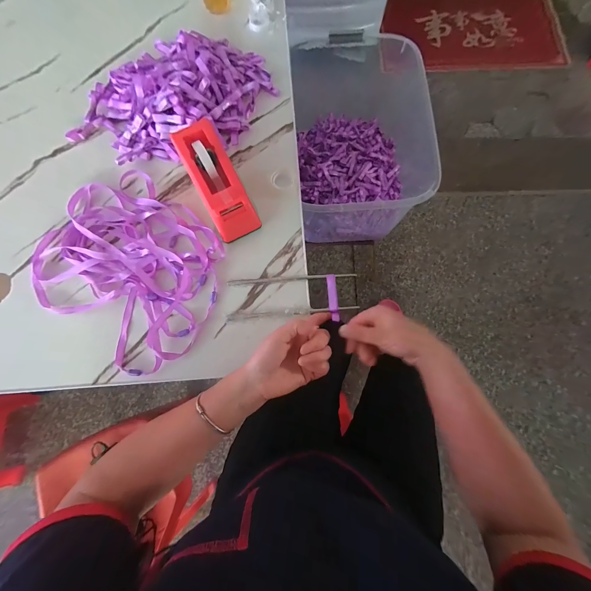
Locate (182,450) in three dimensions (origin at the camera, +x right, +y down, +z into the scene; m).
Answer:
(-0.127, 0.174, 0.294)

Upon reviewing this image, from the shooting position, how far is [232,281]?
1.233 feet

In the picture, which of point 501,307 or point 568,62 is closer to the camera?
point 501,307

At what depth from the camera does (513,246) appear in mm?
1202

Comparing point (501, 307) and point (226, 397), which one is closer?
point (226, 397)

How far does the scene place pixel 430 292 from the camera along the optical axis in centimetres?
114.7

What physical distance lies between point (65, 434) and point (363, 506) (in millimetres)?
1234

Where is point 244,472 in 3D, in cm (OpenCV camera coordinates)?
(-8.8, 30.4, 45.0)

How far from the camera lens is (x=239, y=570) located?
33.4 cm

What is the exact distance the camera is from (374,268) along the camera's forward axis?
3.759 ft

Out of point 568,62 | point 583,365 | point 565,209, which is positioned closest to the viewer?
point 583,365

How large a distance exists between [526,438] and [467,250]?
784 mm

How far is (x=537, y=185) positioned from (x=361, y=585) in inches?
72.34

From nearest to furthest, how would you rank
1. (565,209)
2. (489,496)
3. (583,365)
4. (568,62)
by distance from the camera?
(489,496), (583,365), (565,209), (568,62)

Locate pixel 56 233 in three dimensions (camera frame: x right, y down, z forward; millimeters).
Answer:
(-359, -93, 395)

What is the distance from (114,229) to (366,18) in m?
1.513

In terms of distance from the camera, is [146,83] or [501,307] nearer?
[146,83]

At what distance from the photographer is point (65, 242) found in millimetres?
390

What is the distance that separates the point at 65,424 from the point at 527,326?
1921 millimetres

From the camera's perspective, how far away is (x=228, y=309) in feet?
1.212

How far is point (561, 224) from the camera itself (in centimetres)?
123.2

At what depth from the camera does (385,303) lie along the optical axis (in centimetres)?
110.1

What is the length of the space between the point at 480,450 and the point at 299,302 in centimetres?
26.2
